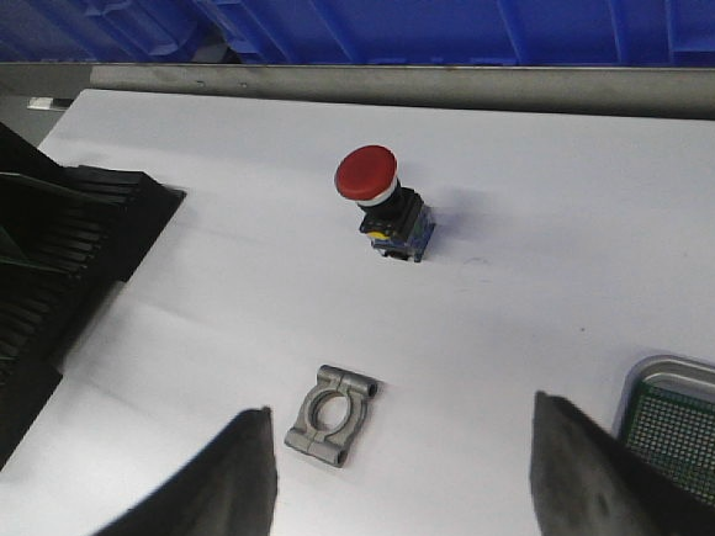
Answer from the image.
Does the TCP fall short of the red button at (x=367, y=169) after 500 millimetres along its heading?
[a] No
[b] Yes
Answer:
a
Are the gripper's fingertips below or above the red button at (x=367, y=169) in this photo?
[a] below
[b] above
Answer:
a
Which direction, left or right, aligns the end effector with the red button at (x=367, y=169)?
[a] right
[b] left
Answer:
b
